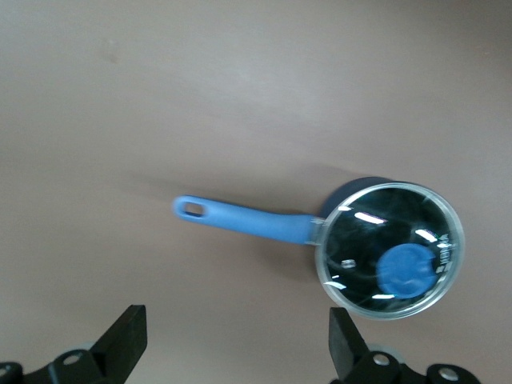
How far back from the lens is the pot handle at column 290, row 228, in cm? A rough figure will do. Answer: 36
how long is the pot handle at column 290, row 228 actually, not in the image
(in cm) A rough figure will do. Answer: 17
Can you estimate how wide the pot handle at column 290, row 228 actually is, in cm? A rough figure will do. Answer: 3
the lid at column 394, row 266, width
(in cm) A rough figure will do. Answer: 17
